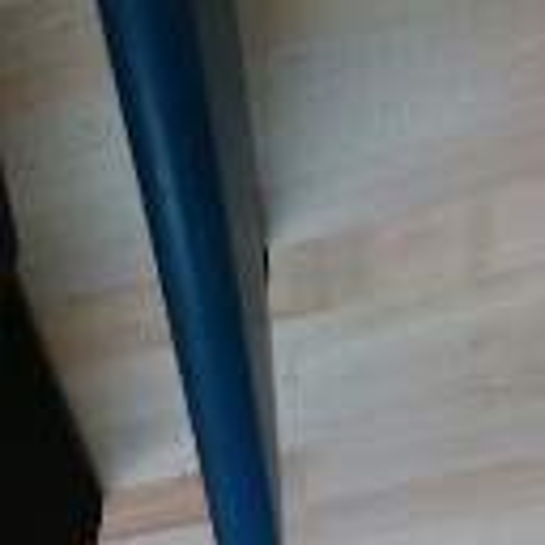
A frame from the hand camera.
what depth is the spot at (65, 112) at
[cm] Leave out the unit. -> 24.4
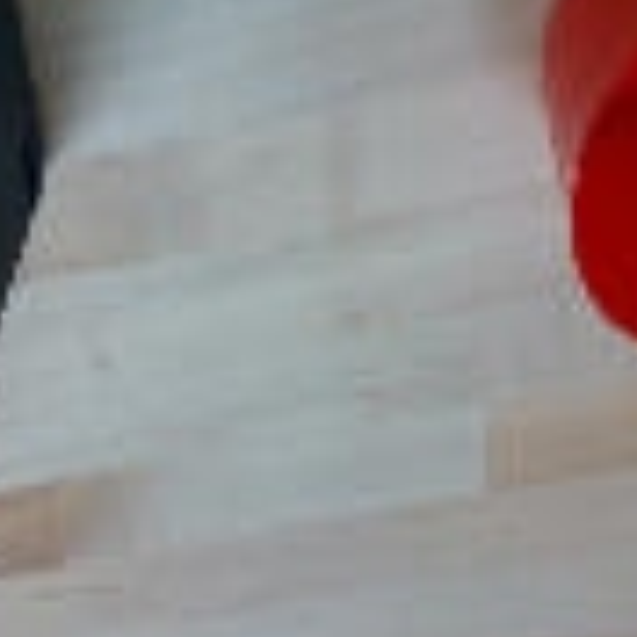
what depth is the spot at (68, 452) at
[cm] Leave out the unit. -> 37.9
